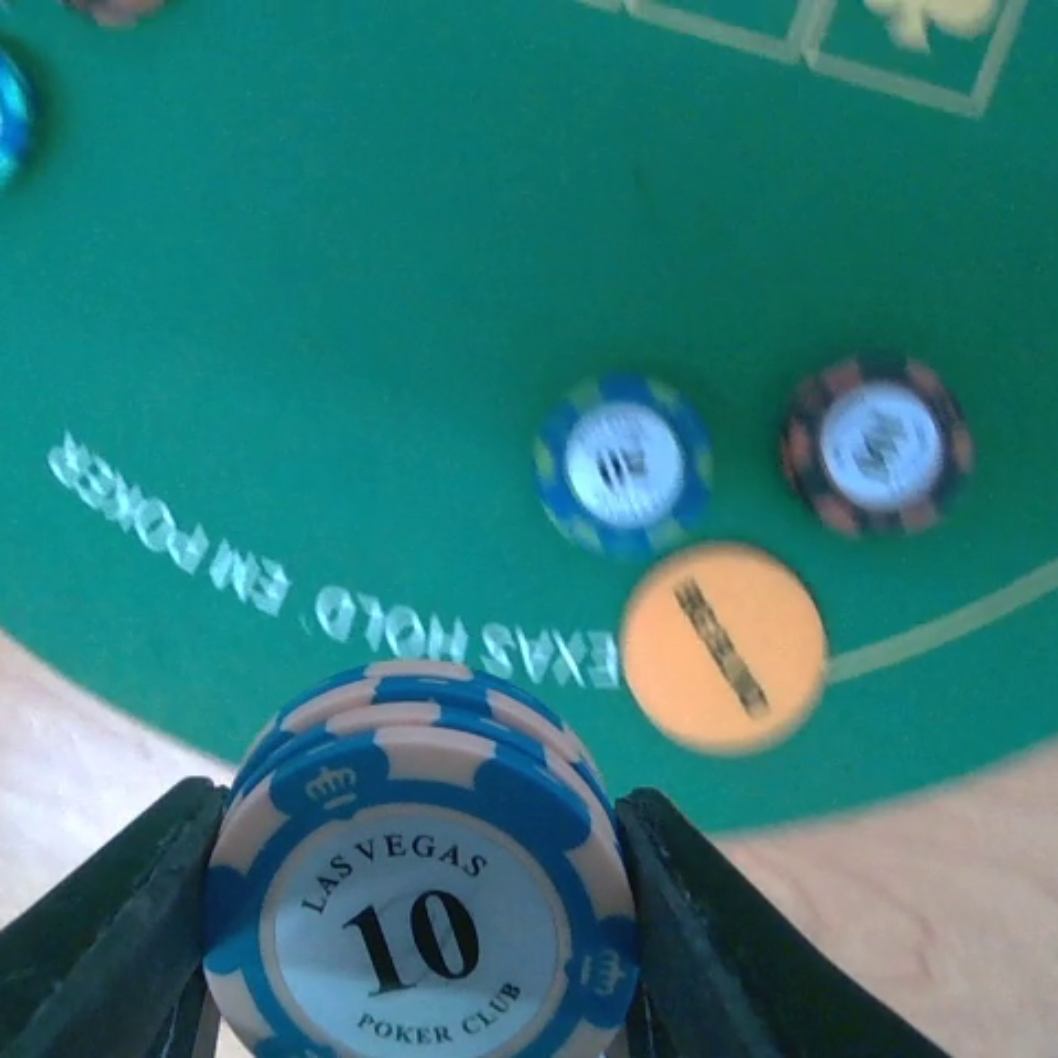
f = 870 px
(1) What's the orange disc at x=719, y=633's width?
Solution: Around 4.9 cm
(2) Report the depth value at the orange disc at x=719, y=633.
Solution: Around 21.1 cm
